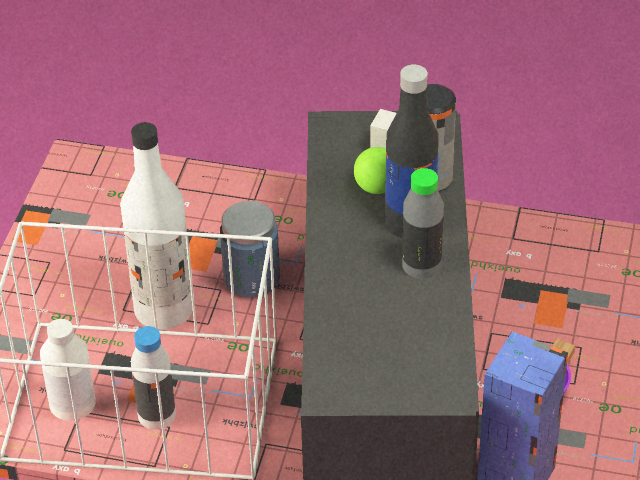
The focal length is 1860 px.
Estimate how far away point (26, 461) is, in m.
2.198
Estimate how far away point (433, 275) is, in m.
2.167
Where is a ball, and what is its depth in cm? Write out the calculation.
Pixel: (371, 170)
Edge pixels: (370, 148), (370, 192)
Size in pixels = 192 − 148 = 44 px
Actual size ≈ 5.3 cm
Distance = focal length × actual size ÷ size in pixels = 1860 × 5.3 ÷ 44 = 224.0 cm
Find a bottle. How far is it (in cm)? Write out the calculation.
Pixel: (408, 144)
Edge pixels: (386, 151), (437, 151)
Size in pixels = 437 − 386 = 51 px
Actual size ≈ 5.8 cm
Distance = focal length × actual size ÷ size in pixels = 1860 × 5.8 ÷ 51 = 211.5 cm
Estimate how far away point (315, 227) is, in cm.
222.8
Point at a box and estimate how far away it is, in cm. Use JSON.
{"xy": [522, 411], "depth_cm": 202.8}
